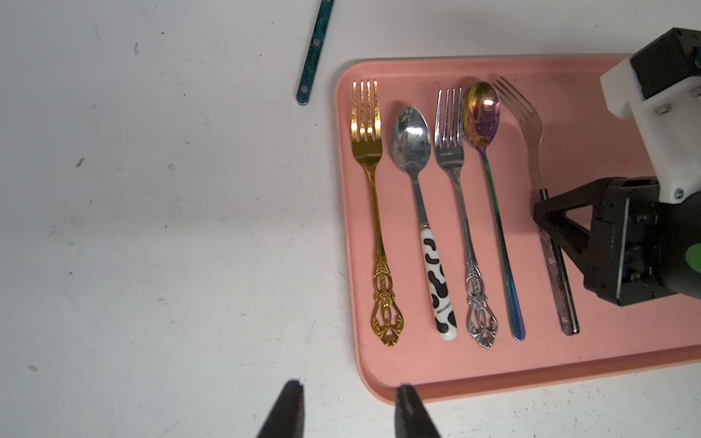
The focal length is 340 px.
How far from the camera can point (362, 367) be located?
26.9 centimetres

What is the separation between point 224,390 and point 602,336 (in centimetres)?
31.1

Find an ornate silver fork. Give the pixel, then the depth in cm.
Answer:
[452, 155], 30.1 cm

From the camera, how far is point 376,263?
0.283 m

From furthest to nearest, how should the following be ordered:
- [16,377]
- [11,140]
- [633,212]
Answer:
[11,140], [16,377], [633,212]

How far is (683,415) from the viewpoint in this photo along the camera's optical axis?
0.946ft

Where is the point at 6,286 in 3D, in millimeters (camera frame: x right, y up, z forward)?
(-256, -47, 257)

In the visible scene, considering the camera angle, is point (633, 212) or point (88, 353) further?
point (88, 353)

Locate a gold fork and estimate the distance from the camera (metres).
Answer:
(366, 155), 0.291 metres

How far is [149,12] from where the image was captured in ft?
1.005

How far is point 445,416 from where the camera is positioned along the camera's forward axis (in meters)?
0.270

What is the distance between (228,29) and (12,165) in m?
0.204

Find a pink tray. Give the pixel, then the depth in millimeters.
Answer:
(635, 344), 293 millimeters

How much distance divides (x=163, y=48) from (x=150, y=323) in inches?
8.71

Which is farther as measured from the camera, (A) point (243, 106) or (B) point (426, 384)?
(A) point (243, 106)

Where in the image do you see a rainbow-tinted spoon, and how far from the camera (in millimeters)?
[481,114], 297 millimeters

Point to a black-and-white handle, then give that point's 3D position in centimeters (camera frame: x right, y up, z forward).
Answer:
(438,285), at (7.1, -4.9, 27.4)

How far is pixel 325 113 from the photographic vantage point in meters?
0.305

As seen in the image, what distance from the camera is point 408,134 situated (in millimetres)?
286

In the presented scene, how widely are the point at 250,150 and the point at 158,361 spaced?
16.8 cm

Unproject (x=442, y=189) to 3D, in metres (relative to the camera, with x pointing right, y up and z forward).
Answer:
(0.082, 0.025, 0.302)

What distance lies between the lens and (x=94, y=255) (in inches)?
10.50
